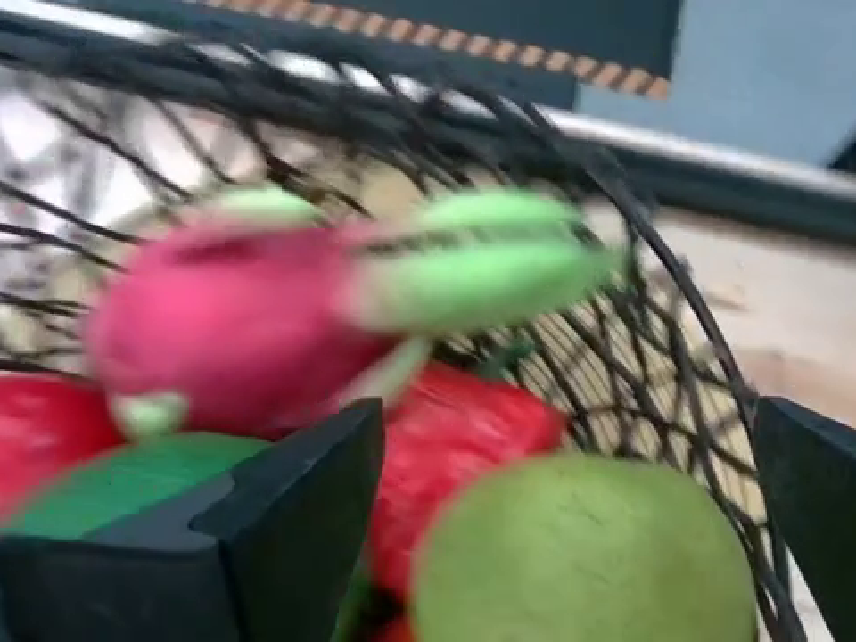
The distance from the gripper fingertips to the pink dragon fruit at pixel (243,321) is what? 0.095 m.
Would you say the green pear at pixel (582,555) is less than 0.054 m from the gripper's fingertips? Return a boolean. True
